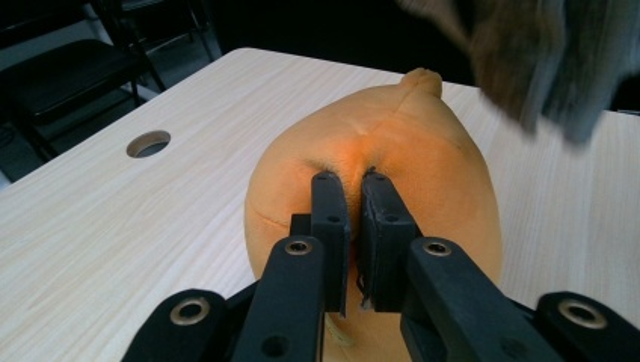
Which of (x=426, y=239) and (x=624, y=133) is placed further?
(x=624, y=133)

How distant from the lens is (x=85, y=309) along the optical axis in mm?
231

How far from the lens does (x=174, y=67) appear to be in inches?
79.10

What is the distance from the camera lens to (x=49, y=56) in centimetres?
119.1

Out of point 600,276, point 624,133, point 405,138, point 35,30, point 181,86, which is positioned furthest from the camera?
point 35,30

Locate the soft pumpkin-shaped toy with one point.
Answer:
[393,172]

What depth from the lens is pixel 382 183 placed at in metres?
0.100

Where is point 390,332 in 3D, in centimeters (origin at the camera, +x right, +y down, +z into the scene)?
(2.2, 4.8, 10.3)

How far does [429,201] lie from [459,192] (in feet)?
0.041

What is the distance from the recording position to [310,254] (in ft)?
0.231

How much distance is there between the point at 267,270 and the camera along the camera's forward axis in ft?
0.213

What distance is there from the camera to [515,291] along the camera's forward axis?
0.208 meters

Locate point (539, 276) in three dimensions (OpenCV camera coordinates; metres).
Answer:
(0.144, 0.063, 0.213)

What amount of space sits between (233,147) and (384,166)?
261mm

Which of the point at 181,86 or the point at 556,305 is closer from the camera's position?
the point at 556,305

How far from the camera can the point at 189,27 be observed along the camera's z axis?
2.162 meters

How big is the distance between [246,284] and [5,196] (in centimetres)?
29.6

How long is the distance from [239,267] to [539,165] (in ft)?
0.875
